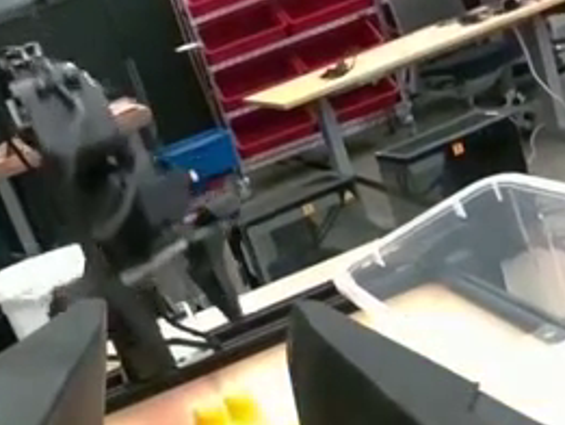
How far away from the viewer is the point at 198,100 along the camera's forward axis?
470.4 cm

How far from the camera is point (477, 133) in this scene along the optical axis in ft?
9.274

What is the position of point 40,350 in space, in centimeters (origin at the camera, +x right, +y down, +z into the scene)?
(-2.9, 1.6, 7.9)

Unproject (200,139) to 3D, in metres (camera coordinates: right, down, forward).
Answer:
(-0.467, -0.402, 3.879)

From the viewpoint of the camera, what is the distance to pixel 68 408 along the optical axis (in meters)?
0.069

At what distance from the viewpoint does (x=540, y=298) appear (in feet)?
2.360

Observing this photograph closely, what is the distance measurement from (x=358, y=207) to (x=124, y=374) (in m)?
2.147

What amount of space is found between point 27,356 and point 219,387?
2.494ft

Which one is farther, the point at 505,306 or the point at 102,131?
the point at 505,306

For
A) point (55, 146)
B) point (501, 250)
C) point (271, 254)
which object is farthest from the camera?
point (271, 254)

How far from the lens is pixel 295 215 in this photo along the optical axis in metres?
2.670

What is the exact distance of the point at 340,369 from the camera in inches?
3.49

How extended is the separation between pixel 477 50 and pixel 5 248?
2878 millimetres

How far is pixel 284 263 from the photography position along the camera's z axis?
267.1 cm

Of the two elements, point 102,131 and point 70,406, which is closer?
point 70,406

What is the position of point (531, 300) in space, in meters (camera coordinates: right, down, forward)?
(0.234, 0.085, 0.737)

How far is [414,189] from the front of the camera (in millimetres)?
2835

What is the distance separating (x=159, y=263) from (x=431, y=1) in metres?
3.948

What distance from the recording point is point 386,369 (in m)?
0.084

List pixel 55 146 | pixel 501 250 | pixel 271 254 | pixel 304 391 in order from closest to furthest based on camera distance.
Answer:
pixel 304 391 < pixel 55 146 < pixel 501 250 < pixel 271 254

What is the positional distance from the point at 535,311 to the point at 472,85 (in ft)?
12.026

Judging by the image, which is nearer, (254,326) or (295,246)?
(254,326)

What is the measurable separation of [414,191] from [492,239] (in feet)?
7.118
